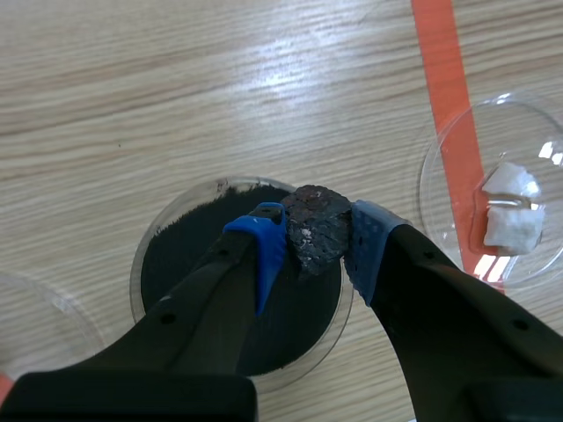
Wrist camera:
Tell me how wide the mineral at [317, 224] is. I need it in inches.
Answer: The mineral at [317, 224]: about 1.0 inches.
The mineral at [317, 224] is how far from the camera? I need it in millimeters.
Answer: I'd say 133 millimeters.
